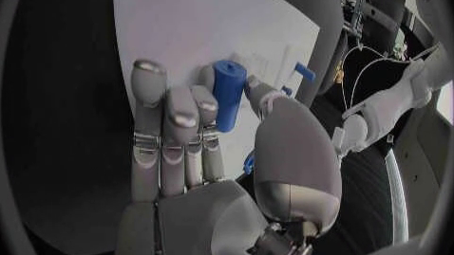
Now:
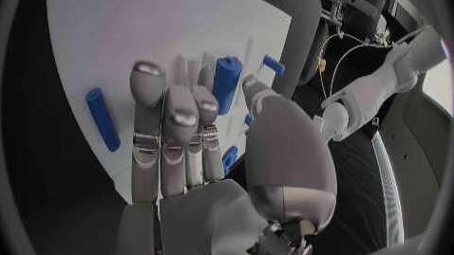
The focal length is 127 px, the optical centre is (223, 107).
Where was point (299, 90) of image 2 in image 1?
[317, 101]
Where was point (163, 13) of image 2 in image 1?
[222, 10]
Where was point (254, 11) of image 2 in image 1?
[291, 19]
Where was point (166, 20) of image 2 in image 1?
[224, 16]
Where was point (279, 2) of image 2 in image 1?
[311, 12]
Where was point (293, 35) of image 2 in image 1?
[320, 44]
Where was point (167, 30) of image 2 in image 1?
[223, 26]
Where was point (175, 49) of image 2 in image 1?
[227, 46]
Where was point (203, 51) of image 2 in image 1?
[250, 51]
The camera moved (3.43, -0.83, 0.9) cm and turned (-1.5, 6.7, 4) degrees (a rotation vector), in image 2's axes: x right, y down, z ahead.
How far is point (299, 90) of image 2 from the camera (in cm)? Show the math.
Same point in image 1: (317, 101)
Lens distortion: too large to triangulate
Estimated depth: about 217.1 cm
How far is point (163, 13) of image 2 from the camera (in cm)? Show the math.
Same point in image 1: (222, 10)
Lens distortion: too large to triangulate
Estimated depth: about 9.4 cm
